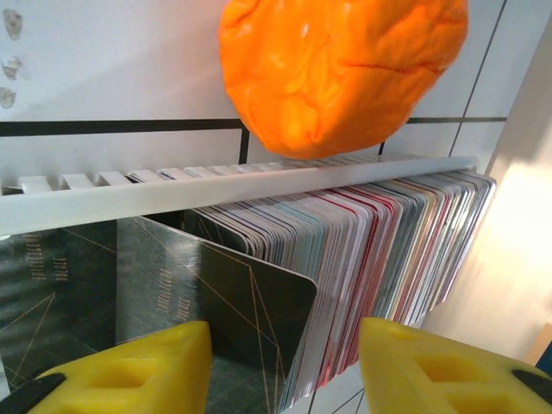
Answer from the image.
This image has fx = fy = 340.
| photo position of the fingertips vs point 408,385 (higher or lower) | higher |
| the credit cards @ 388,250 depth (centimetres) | 13 |
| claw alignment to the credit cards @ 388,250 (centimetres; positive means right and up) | (4, 0) |
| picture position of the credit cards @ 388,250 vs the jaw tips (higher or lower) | higher |
